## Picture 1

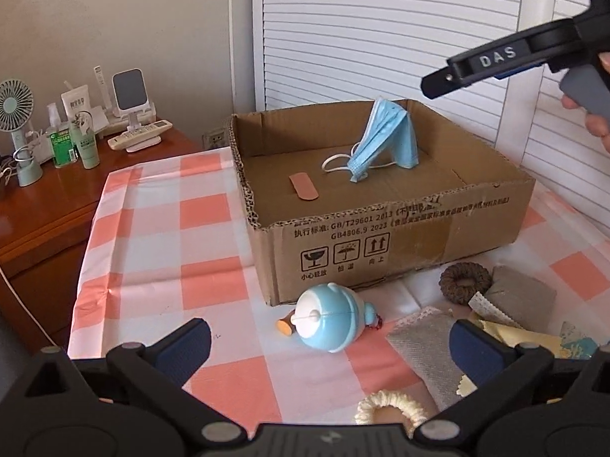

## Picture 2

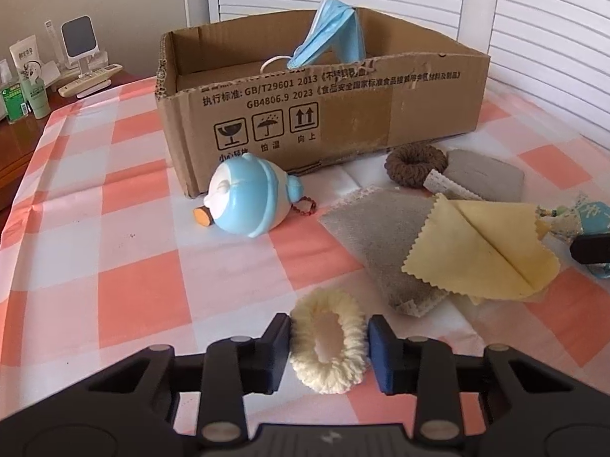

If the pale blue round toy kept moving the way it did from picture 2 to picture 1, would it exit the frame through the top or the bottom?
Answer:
the bottom
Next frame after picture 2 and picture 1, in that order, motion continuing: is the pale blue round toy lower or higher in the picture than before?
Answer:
lower
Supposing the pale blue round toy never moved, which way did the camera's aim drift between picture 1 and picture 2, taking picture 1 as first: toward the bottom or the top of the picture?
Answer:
the bottom
